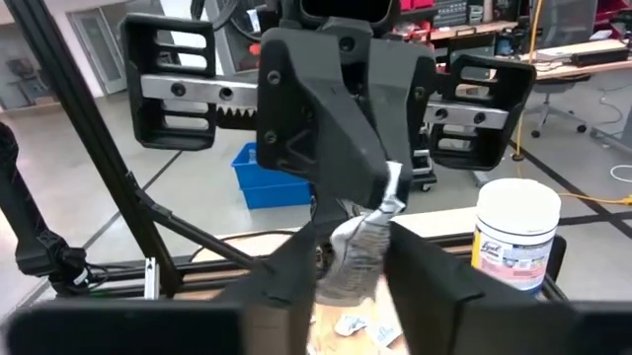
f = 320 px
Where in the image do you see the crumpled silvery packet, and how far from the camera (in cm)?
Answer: (357, 246), 10.2 cm
